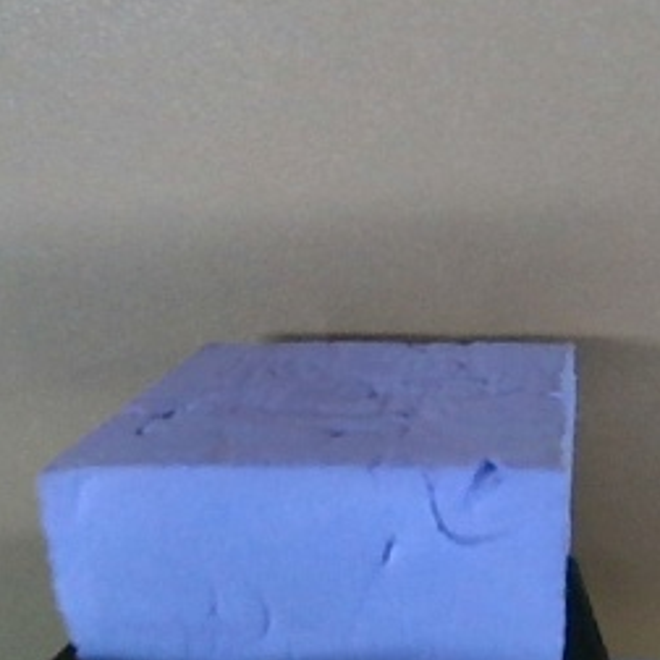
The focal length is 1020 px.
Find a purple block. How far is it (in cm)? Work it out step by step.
Location: (312, 540)
Edge pixels: (58, 598), (561, 598)
Apparent span = 561 - 58 = 503 px
Physical span ≈ 5.7 cm
Distance from the camera = focal length * physical span / apparent span = 1020 * 5.7 / 503 = 11.6 cm
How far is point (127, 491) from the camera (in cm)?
11.2
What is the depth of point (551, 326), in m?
0.17
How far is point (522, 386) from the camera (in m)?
0.14
